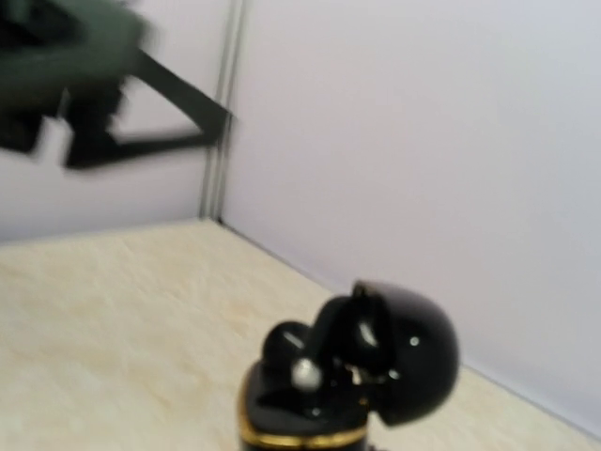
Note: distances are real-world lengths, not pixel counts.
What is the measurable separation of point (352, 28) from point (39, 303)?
585 millimetres

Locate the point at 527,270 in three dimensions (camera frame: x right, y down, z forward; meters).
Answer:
(0.284, 0.054, 0.553)

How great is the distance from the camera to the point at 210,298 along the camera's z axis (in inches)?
24.91

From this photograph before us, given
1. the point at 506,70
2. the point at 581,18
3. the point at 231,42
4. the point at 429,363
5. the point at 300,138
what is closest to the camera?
the point at 429,363

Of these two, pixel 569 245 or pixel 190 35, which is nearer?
pixel 569 245

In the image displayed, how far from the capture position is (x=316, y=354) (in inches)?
3.33

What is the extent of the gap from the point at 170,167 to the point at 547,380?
2.350ft

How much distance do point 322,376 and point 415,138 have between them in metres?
0.607

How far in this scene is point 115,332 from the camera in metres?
0.513

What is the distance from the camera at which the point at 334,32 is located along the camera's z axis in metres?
0.726

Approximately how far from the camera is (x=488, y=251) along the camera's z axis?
58.8 cm

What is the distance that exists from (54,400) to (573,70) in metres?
0.640

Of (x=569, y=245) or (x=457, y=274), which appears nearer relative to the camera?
(x=569, y=245)

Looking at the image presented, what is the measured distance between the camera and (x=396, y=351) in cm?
7.2

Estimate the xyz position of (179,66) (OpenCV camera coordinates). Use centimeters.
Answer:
(-20.7, -28.4, 82.0)

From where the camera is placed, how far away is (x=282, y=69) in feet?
2.674

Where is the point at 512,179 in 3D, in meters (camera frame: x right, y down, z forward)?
(0.266, -0.056, 0.558)

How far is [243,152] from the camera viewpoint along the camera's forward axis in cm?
90.9

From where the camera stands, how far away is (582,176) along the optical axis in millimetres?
497

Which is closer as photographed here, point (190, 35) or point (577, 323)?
point (577, 323)

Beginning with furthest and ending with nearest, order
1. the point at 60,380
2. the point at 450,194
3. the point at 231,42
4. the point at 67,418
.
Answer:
the point at 231,42
the point at 450,194
the point at 60,380
the point at 67,418

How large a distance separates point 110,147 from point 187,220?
2.514 feet

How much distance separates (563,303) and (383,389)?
1.804 feet
